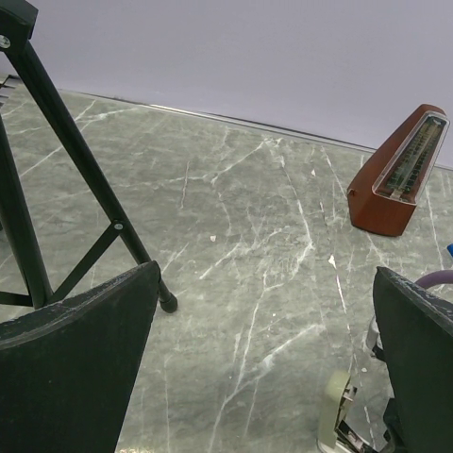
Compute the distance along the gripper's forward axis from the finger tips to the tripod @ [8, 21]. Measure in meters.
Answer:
0.100
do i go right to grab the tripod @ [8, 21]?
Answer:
No.
